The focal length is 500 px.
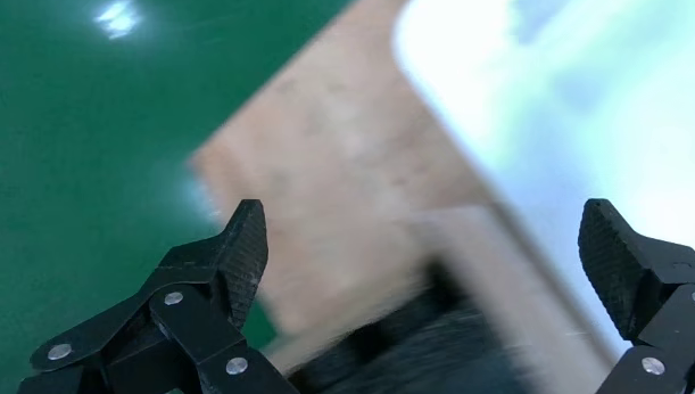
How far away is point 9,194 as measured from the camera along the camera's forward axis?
27.34 inches

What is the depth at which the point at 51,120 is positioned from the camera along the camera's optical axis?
0.676 meters

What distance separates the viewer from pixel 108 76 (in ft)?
2.135

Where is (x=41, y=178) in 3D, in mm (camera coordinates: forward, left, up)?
(681, 403, 25)

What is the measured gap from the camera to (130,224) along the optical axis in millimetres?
645

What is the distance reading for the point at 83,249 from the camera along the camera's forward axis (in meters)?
0.666

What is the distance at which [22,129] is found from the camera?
68.9cm

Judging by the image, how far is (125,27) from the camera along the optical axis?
2.111 ft

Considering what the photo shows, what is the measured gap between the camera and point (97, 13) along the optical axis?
0.654 meters

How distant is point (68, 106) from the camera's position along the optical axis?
66.9cm

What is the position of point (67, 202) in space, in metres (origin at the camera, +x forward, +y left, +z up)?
(0.670, 0.363, -0.006)

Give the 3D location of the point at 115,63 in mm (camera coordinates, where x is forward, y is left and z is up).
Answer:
(647, 294, 171)
